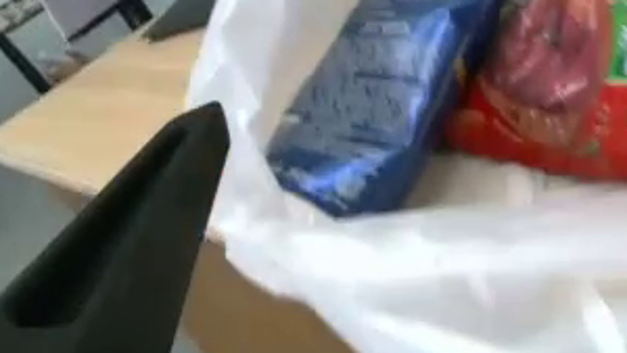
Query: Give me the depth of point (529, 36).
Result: 28.7 centimeters
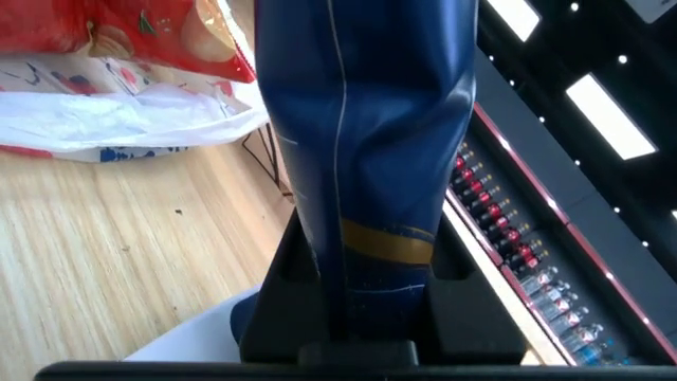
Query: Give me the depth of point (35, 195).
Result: 15.9 centimeters
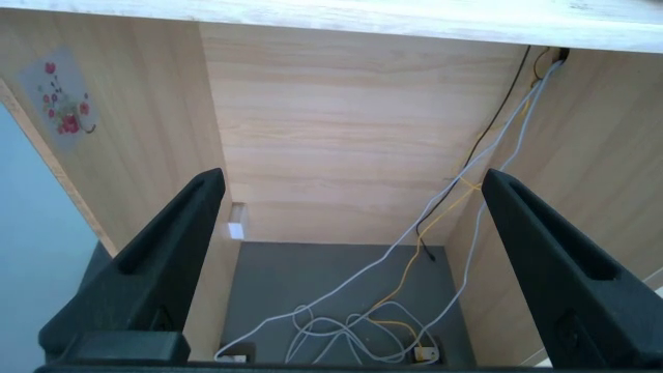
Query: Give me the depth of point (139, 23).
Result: 43.6 centimeters
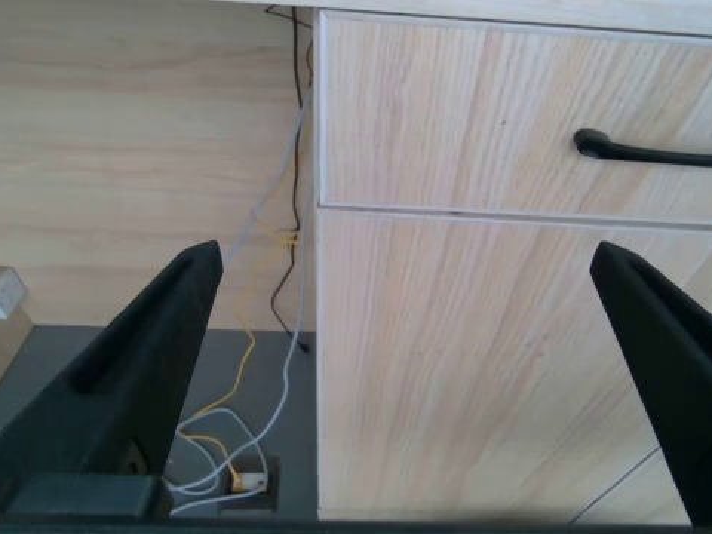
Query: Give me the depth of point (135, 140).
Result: 83.5 centimeters
